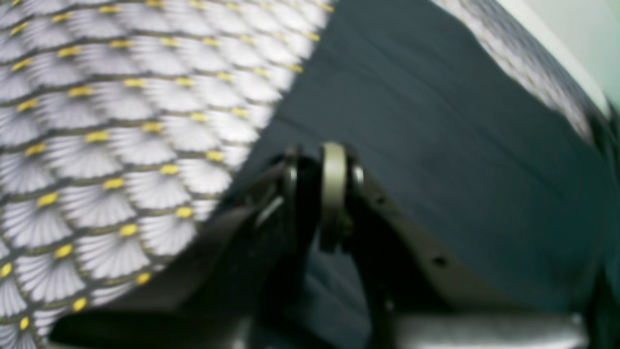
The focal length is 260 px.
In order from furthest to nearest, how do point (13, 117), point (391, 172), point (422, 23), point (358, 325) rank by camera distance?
point (422, 23)
point (391, 172)
point (358, 325)
point (13, 117)

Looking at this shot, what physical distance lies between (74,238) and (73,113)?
0.221 ft

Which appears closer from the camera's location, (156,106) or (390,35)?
(156,106)

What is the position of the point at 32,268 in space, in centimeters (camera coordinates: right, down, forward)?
(-13.3, 4.3, 12.1)

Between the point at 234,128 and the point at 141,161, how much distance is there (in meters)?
0.058

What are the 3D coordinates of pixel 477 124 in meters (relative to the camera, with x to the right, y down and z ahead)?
(0.174, -0.056, 0.280)

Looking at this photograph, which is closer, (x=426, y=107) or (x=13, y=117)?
(x=13, y=117)

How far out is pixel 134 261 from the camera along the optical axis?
0.455 feet

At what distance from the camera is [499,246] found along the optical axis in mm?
251

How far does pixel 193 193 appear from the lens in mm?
157

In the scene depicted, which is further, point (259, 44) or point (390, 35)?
point (390, 35)

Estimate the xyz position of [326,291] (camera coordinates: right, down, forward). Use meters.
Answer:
(0.007, 0.076, 0.174)

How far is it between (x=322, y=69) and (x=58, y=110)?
0.172 metres

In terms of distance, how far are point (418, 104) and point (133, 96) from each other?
9.00 inches

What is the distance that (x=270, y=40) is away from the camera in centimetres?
20.4

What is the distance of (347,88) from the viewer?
0.221 m

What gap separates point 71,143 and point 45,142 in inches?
0.42

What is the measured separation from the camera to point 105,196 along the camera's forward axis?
5.49 inches

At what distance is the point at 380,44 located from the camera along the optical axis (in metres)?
0.250

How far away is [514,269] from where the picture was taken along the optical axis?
0.253m

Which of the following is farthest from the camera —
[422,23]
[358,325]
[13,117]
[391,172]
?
[422,23]

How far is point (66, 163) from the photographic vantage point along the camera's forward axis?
135 millimetres

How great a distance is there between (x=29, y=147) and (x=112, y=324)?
0.496ft
